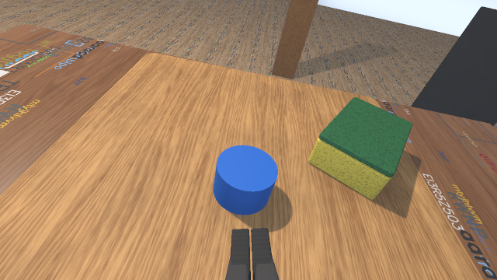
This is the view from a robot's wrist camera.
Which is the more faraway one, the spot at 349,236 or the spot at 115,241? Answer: spot at 349,236
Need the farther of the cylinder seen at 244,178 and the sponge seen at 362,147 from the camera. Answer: sponge
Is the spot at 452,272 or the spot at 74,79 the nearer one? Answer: spot at 452,272
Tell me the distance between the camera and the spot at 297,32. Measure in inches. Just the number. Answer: 63.7
